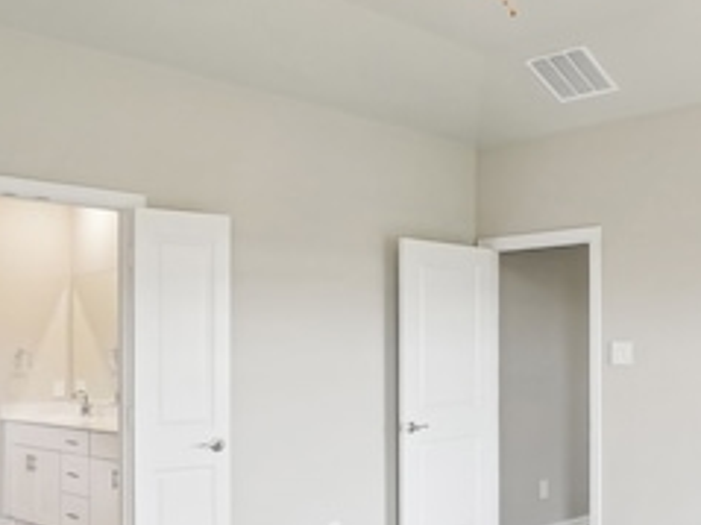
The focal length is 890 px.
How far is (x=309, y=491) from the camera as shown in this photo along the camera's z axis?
491 centimetres

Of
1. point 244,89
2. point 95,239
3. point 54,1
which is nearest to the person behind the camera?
point 54,1

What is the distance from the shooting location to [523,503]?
6.12 m

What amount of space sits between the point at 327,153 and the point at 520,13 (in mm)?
1386

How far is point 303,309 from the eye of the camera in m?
5.00

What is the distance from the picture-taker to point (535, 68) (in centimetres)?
499

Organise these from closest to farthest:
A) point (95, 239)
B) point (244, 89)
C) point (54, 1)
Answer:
point (54, 1), point (244, 89), point (95, 239)

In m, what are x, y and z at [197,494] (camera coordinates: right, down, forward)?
(-0.71, 1.13, 4.40)

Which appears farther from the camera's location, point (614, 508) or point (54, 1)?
point (614, 508)

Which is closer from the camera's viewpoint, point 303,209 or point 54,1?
point 54,1

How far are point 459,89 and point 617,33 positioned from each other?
42.5 inches

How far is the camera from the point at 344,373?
5142mm

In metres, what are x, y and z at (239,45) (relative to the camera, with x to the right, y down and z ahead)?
(-0.49, -1.02, 4.56)

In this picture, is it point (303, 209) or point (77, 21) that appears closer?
point (77, 21)

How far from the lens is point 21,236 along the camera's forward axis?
297 inches

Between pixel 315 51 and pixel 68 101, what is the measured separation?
1174mm

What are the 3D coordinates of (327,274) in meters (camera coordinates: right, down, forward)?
(-0.10, 0.08, 5.13)

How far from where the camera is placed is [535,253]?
6.37 m

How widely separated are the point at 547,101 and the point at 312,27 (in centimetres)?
151

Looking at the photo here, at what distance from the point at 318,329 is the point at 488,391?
1.29 meters

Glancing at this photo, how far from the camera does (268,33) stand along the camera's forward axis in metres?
4.51

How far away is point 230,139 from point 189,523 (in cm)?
194

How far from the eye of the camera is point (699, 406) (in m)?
4.61
